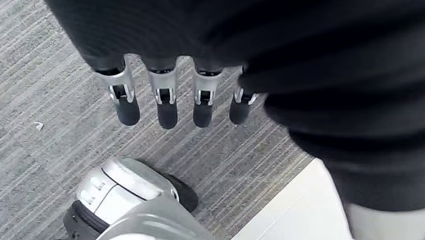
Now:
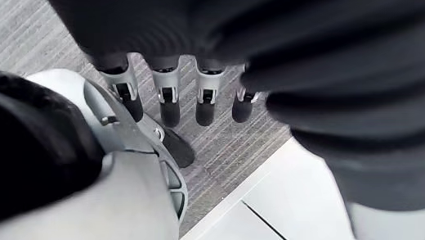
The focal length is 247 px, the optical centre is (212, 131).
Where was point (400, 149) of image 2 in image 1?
on the gripper
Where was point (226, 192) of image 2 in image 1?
[231, 235]
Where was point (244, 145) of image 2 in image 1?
[248, 188]
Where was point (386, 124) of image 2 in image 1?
on the gripper
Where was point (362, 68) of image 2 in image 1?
on the gripper
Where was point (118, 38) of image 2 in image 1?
on the gripper
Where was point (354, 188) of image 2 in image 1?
on the gripper
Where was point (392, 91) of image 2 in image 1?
on the gripper
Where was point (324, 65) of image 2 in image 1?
on the gripper
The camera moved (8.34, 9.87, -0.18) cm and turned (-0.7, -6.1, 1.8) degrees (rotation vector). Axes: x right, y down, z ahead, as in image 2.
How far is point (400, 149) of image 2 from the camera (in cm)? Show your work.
Match in image 1: it moves with the camera, so can't triangulate
Depth ≈ 6.2 cm
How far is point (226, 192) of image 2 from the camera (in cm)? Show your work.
Match in image 1: (231, 235)
Lens distortion: small
Without the rotation = (231, 235) rotated by (0.7, 6.1, -1.8) degrees = (261, 232)
Shift in y = 232 - 192 = 40 px
Pixels from centre = 232 - 131 = 101 px
Depth = (focal length × move down - pixels from centre × move ahead) / shift = (247 × 9.87 - 101 × (-0.18)) / 40 = (2437.89 - (-18.18)) / 40 = 2456.07 / 40 = 61.4 cm
